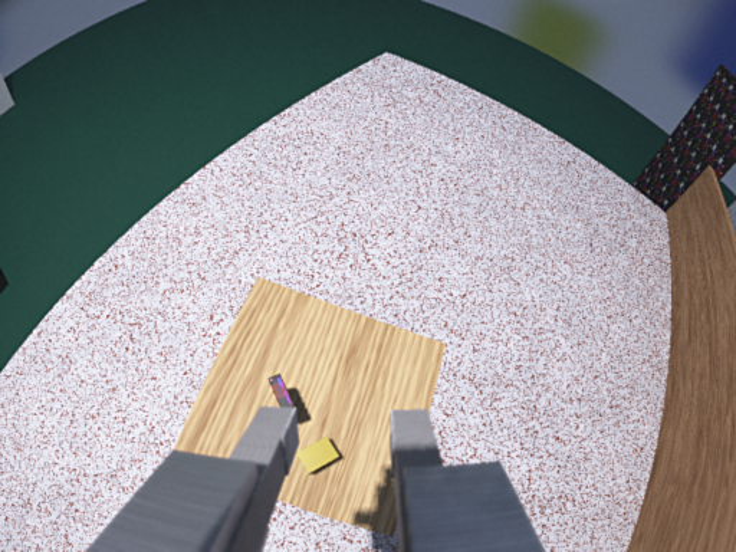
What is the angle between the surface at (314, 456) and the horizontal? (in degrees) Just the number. 0
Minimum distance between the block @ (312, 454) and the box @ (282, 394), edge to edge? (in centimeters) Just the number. 4
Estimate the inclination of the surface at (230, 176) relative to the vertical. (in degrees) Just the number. 90
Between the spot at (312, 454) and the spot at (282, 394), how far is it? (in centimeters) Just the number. 9
